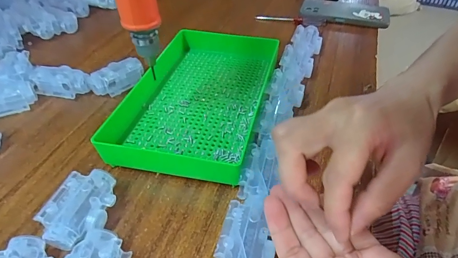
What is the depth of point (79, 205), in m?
0.254
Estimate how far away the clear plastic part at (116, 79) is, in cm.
41.2
